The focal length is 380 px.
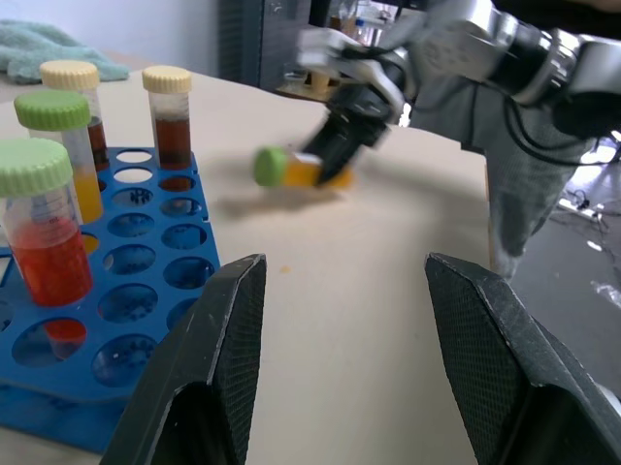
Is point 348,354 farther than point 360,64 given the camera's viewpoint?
No

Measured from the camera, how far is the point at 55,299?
7.03 inches

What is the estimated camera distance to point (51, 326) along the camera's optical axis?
0.178 metres

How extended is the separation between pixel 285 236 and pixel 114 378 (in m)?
0.186

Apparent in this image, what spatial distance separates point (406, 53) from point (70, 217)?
0.311 meters

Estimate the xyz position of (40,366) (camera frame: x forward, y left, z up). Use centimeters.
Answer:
(16.6, 12.0, -5.9)

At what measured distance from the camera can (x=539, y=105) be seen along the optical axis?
36.6cm

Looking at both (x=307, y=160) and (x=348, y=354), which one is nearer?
(x=348, y=354)

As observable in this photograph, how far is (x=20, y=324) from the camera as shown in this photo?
17.1 cm

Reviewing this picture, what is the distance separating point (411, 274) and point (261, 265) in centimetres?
23.8

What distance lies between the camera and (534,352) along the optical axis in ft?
0.199

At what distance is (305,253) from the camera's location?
314 millimetres

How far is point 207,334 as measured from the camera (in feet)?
0.213

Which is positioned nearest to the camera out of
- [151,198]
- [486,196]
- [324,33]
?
[151,198]

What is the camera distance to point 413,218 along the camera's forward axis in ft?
1.272

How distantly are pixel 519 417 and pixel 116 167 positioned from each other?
12.29 inches

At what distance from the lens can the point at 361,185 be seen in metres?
0.427

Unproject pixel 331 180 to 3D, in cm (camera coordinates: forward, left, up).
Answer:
(36.8, -1.9, 5.2)

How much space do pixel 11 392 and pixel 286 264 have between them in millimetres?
180

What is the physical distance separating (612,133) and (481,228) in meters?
0.153

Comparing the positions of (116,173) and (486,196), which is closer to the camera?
(116,173)

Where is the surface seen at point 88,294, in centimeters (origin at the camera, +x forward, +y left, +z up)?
(19.0, 11.2, -3.0)

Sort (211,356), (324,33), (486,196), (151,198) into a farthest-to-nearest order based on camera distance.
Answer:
(486,196) > (324,33) > (151,198) > (211,356)
